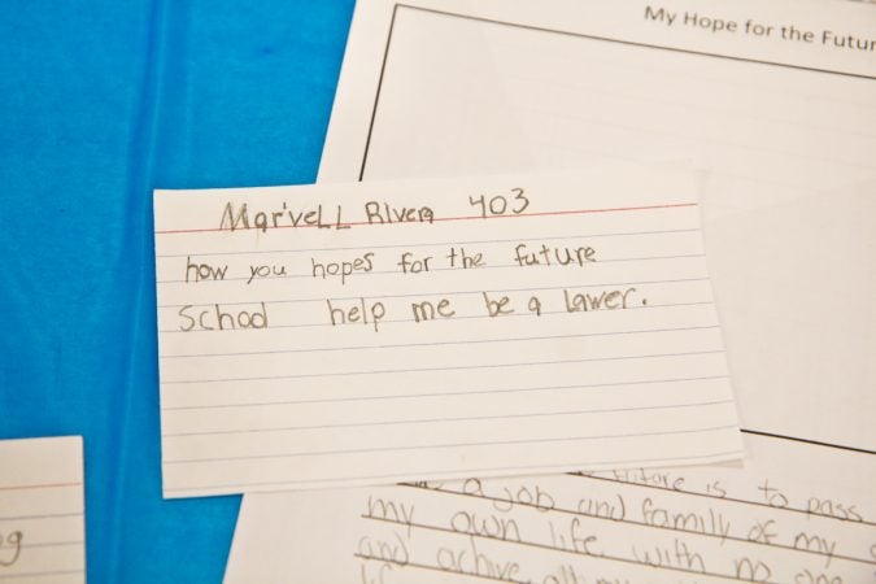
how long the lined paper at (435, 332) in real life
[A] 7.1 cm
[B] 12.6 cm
B
